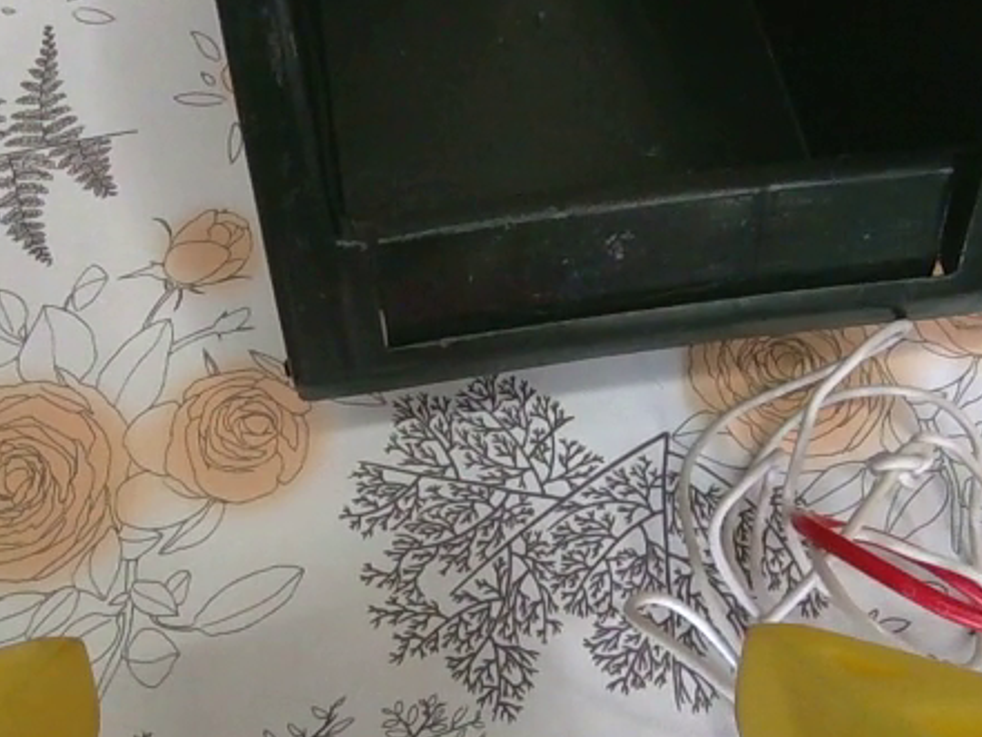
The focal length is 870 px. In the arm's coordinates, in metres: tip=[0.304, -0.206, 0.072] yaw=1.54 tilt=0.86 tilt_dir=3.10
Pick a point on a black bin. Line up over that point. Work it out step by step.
Black bin: pixel (593, 87)
Going straight down, the gripper lands at: (406, 696)
Error right in the picture ≈ 0.041 m
Error up in the picture ≈ 0.121 m
Picture right, in the arm's axes = (cos(yaw), sin(yaw)) = (cos(1.54), sin(1.54)) = (0.031, 1.000)
Picture up, in the arm's axes = (-sin(yaw), cos(yaw)) = (-1.000, 0.031)
Move = error right × picture right + error up × picture up = 0.041 × (0.031, 1.000) + 0.121 × (-1.000, 0.031) = (-0.120, 0.045) m
New position = tip + move = (0.304, -0.206) + (-0.120, 0.045) = (0.184, -0.161) m
Length of the move = √((-0.120)² + 0.045²) = 0.128 m
Lined up before the move (within 0.02 m)? 0.128 ≥ 0.02, so no
